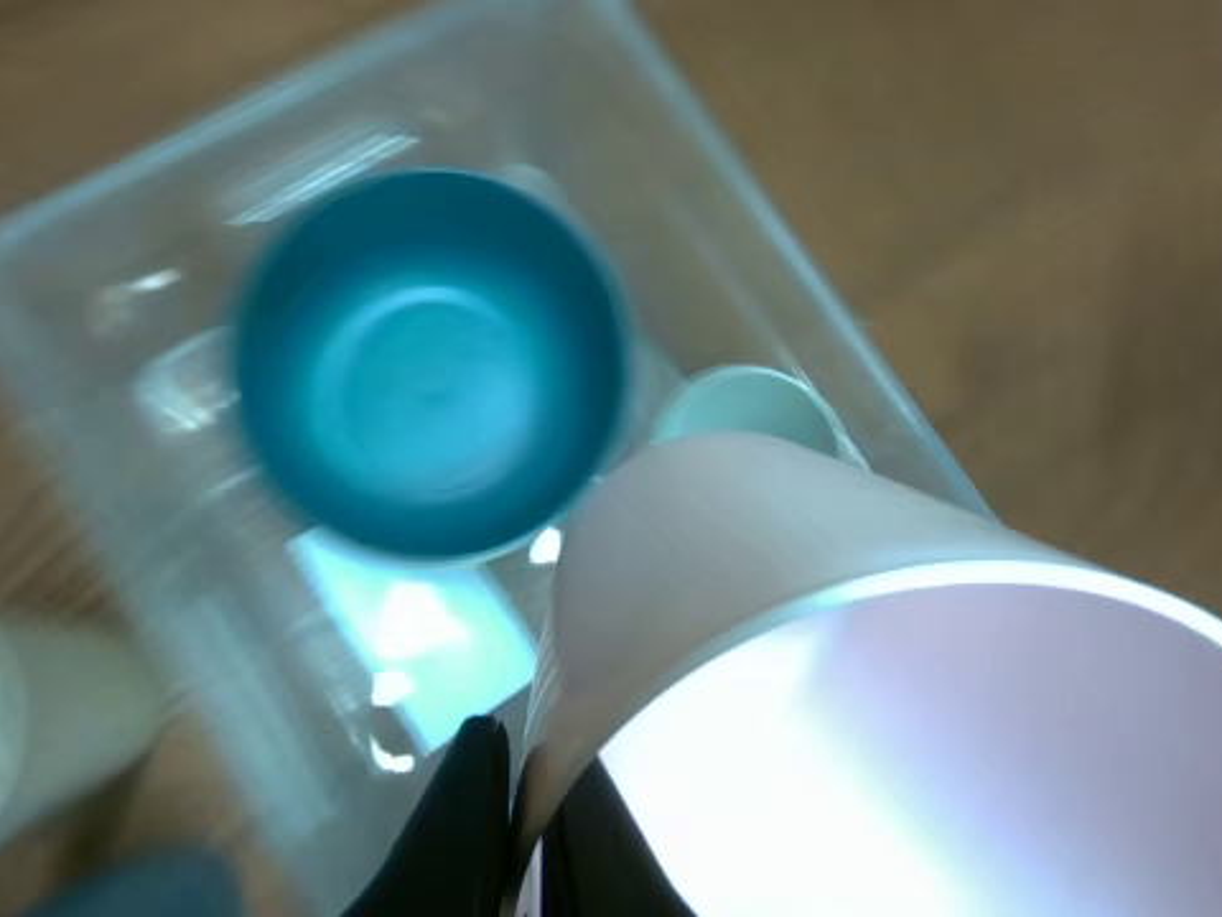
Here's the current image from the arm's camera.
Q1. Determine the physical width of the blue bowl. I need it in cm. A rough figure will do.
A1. About 16 cm.

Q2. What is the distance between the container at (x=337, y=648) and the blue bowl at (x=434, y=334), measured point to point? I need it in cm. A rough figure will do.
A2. About 16 cm.

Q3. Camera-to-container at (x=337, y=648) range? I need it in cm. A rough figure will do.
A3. About 40 cm.

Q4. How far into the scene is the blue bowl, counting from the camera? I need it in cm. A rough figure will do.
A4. About 40 cm.

